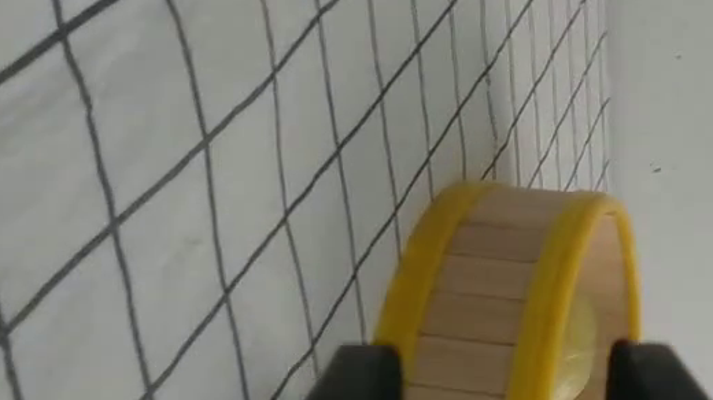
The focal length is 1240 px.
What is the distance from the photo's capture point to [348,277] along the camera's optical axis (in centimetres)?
42.5

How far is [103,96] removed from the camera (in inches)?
10.94

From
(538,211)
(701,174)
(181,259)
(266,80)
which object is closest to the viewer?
(181,259)

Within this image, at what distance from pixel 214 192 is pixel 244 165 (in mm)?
17

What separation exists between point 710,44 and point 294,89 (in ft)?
1.616

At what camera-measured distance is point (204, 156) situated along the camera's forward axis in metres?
0.324

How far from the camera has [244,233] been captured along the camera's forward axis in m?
0.349

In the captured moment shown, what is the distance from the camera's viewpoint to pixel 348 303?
0.428 metres

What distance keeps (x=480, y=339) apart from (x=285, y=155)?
11.7 centimetres

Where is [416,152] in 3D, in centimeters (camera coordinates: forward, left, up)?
(48.0, -2.3, 1.8)

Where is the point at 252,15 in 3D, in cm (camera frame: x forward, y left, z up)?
(34.0, 2.8, 5.1)

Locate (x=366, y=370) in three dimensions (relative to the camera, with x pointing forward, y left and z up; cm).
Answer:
(10.8, -0.1, -1.5)

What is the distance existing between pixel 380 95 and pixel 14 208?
20.2cm

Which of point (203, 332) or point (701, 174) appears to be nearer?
point (203, 332)

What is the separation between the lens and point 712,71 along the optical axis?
0.799m

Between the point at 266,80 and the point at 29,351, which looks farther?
the point at 266,80

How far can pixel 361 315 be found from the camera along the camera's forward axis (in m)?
0.439

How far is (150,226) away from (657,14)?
0.562 m

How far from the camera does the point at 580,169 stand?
0.777 m

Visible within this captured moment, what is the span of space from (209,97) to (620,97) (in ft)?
1.829

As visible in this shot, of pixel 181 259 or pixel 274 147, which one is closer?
pixel 181 259

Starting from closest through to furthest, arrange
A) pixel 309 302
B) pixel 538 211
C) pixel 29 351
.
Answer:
pixel 29 351 → pixel 309 302 → pixel 538 211

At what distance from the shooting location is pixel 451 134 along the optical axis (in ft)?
1.705
